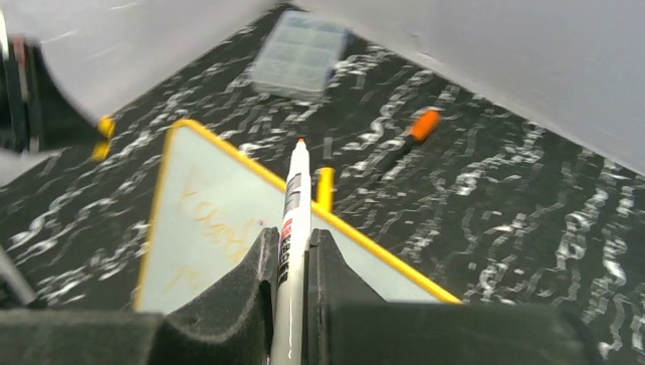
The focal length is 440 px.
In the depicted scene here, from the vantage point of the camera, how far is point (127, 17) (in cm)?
76.3

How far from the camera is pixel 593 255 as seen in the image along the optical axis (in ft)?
1.874

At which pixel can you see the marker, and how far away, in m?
(295, 213), 0.157 m

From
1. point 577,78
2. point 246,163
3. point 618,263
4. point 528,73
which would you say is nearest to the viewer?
point 246,163

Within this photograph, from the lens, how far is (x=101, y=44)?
75.6cm

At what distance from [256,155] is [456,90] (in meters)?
0.367

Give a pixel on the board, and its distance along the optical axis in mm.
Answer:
(216, 232), 421 mm

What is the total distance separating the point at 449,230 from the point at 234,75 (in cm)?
48.7

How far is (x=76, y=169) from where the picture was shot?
0.713 meters

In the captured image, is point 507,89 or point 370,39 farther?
point 370,39

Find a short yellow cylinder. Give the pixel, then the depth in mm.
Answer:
[324, 187], 645 mm

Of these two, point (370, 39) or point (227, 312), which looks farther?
point (370, 39)

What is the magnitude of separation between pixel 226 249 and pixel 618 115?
0.584 m

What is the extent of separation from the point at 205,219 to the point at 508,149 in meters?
0.491

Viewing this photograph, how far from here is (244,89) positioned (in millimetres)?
800

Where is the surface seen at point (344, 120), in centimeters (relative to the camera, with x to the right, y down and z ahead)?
(3.6, -10.6, 74.2)

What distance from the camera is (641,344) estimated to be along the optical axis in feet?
1.651

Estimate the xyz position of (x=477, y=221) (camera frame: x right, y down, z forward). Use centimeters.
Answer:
(21.8, 5.5, 61.2)

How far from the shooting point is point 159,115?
2.543ft

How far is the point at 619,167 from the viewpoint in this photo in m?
0.652
